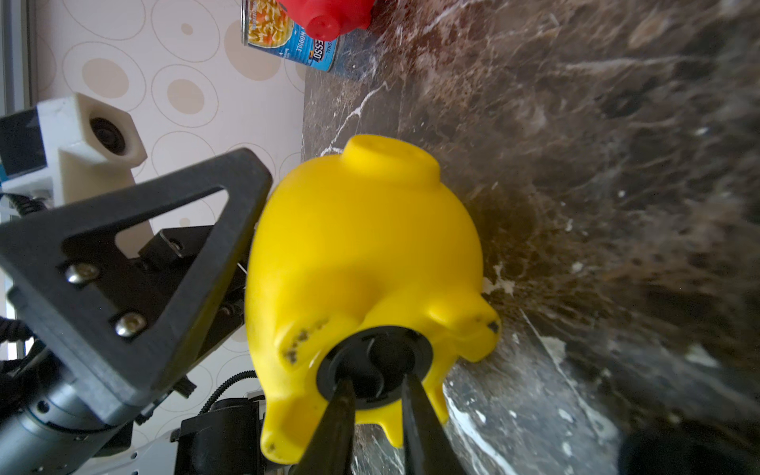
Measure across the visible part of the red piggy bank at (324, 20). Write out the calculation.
Physical span: about 6.6 cm
Edges: (293, 20), (370, 20)
Span in the image = 370 - 293 = 77 px
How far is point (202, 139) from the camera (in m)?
0.525
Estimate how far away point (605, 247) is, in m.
0.085
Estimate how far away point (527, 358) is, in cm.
10.7
